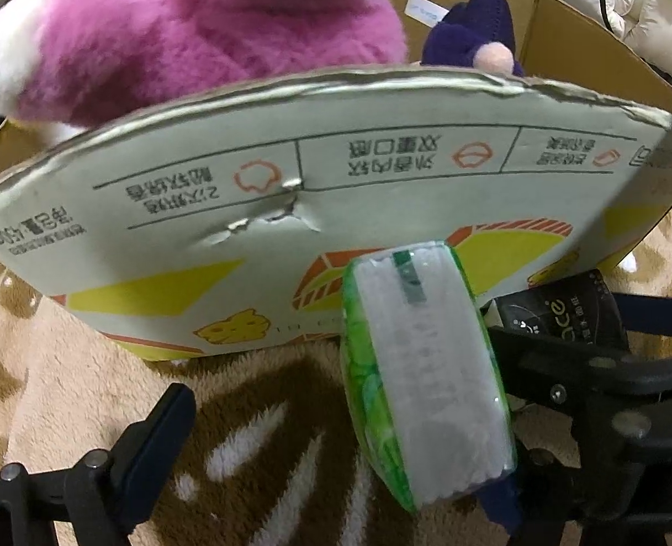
Q: What depth does the camera see the spot at (525, 189) at? [cm]
A: 6.9 centimetres
Q: Who's closer to the camera, the spot at (376, 440) or the spot at (230, 526)?
A: The spot at (376, 440)
Q: how far behind the spot at (134, 231), depth-wise, is the spot at (381, 507)? [cm]
A: 5.0 centimetres
